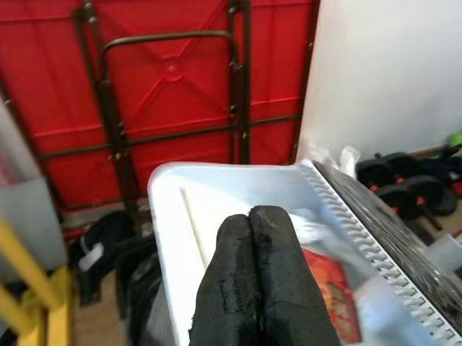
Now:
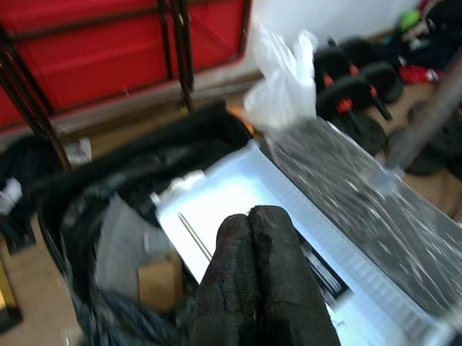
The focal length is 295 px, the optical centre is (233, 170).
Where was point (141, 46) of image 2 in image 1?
[213, 152]
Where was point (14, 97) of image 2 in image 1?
[120, 181]
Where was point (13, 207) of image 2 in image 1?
[92, 266]
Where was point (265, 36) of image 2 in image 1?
[313, 149]
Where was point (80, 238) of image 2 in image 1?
[141, 293]
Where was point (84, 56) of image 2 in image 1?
[172, 156]
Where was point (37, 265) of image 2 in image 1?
[97, 321]
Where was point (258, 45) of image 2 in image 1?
[307, 155]
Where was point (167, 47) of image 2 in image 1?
[232, 153]
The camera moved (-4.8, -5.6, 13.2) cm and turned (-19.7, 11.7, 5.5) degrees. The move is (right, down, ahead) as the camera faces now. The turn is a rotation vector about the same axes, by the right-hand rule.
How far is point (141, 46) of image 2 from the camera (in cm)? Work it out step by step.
In image 1: (213, 152)
Lens distortion: small
Without the rotation = (213, 152) rotated by (19.7, -11.7, -5.5) degrees = (138, 46)
Disparity in x = 138 - 141 = -3 px, too small to triangulate
Depth ≈ 75.4 cm
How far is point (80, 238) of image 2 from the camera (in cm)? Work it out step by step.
In image 1: (141, 293)
Lens distortion: small
Without the rotation = (141, 293) rotated by (19.7, -11.7, -5.5) degrees = (88, 201)
Disparity in y = 201 - 238 = -37 px
Pixels from centre = 201 - 170 = 31 px
Depth = (focal length * move down - pixels from centre * move ahead) / disparity = (295 * (-5.6) - 31 * 13.2) / (-37) = (-1652 - 409.2) / (-37) = -2061.2 / (-37) = 55.7 cm
